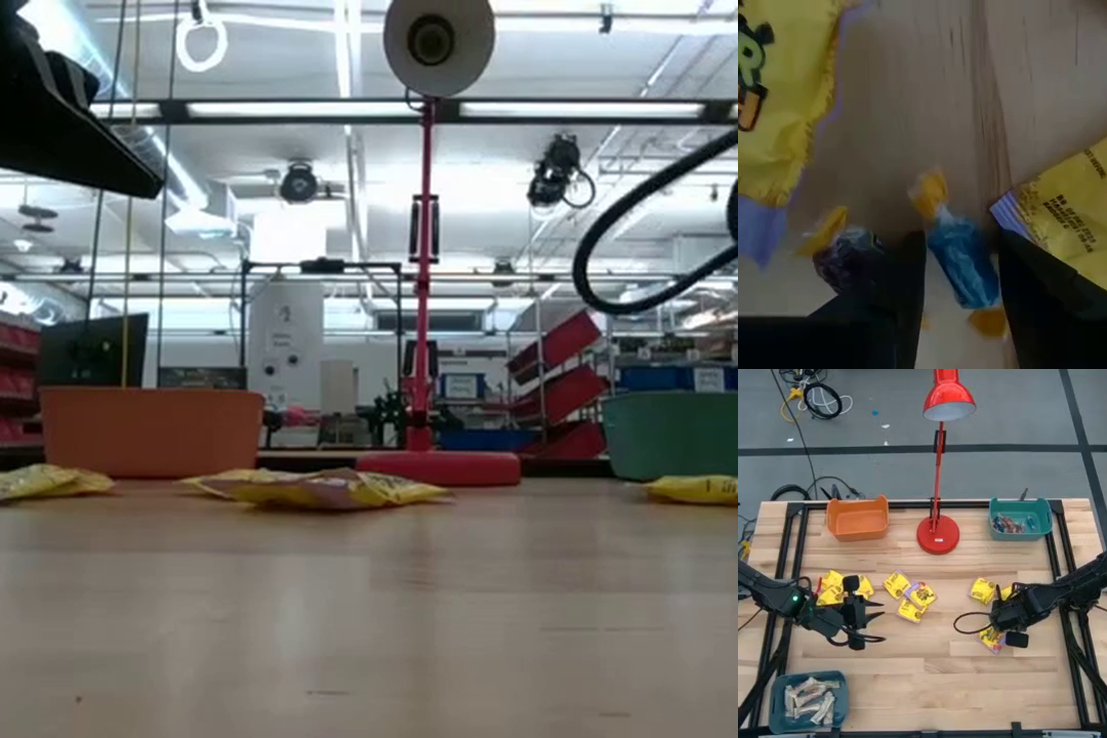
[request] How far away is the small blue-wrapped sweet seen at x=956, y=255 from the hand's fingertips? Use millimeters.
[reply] roughly 7 mm
